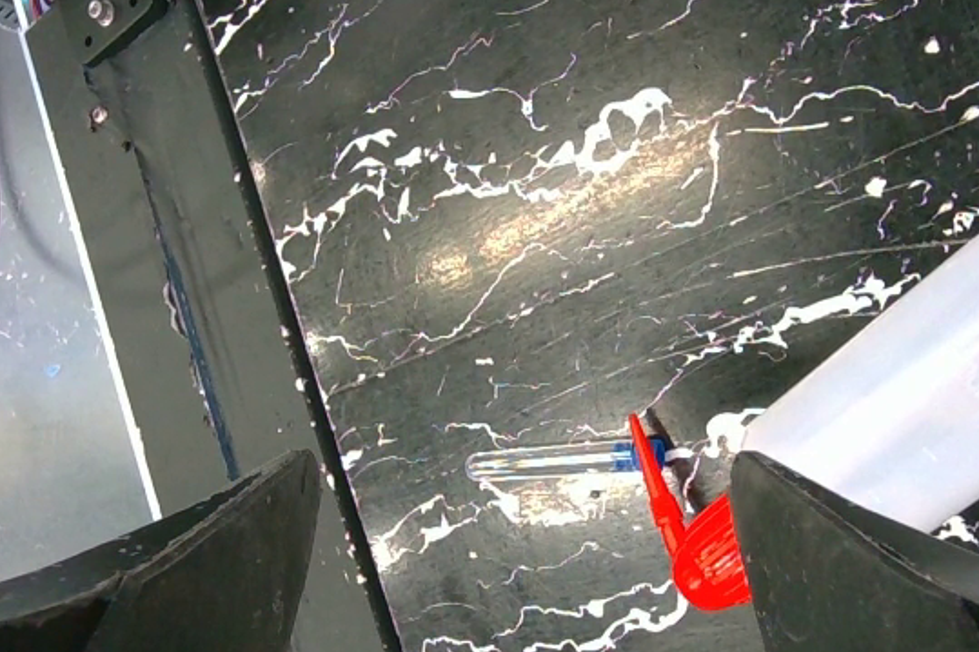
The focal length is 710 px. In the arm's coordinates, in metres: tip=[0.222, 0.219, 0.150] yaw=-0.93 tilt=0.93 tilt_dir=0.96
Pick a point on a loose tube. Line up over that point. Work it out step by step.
Loose tube: pixel (551, 462)
Where the gripper would land: (667, 422)
Error right in the picture: about -0.050 m
Error up in the picture: about -0.018 m
Picture right, in the arm's axes = (cos(yaw), sin(yaw)) = (cos(-0.93), sin(-0.93)) = (0.598, -0.802)
Picture up, in the arm's axes = (-sin(yaw), cos(yaw)) = (0.802, 0.598)
Move = error right * picture right + error up * picture up = -0.050 * (0.598, -0.802) + (-0.018) * (0.802, 0.598) = (-0.044, 0.029) m
Target = tip + move = (0.222, 0.219) + (-0.044, 0.029) = (0.178, 0.248) m
Distance to move = sqrt((-0.044)^2 + 0.029^2) = 0.053 m
Lined up before the move (within 0.02 m)? 0.053 >= 0.02, so no
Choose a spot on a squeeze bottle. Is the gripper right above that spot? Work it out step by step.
Squeeze bottle: pixel (978, 385)
Where the gripper would land: (667, 422)
Error right in the picture: about 0.098 m
Error up in the picture: about 0.016 m
Picture right, in the arm's axes = (cos(yaw), sin(yaw)) = (cos(-0.93), sin(-0.93)) = (0.598, -0.802)
Picture up, in the arm's axes = (-sin(yaw), cos(yaw)) = (0.802, 0.598)
Move = error right * picture right + error up * picture up = 0.098 * (0.598, -0.802) + 0.016 * (0.802, 0.598) = (0.071, -0.069) m
Target = tip + move = (0.222, 0.219) + (0.071, -0.069) = (0.293, 0.150) m
Distance to move = sqrt(0.071^2 + (-0.069)^2) = 0.099 m
Lined up (within 0.02 m)? 0.099 >= 0.02, so no
